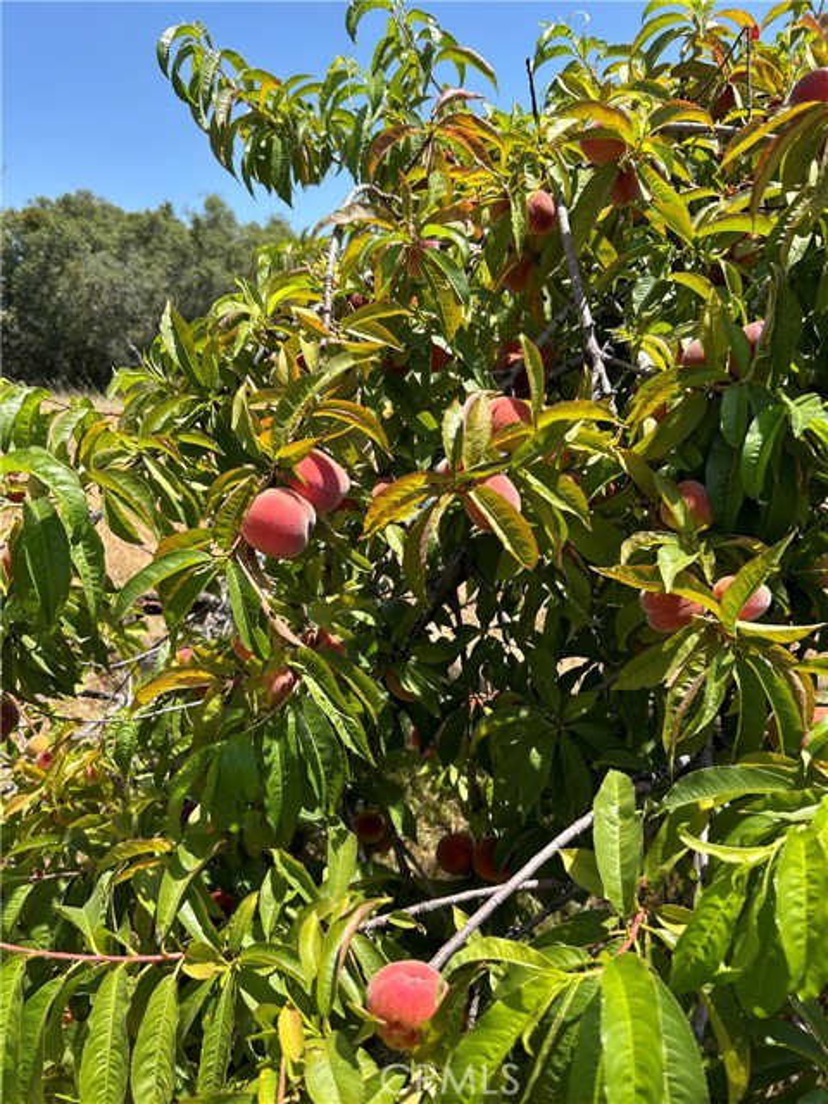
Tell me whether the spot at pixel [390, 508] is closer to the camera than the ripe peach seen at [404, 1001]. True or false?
false
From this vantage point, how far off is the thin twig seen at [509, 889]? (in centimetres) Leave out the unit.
99.1
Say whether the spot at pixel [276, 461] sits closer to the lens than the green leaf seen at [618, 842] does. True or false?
false
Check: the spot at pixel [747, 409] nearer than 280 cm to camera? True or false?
true
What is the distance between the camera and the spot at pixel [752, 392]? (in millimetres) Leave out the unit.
1178
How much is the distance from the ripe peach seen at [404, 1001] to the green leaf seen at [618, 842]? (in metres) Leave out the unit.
0.216
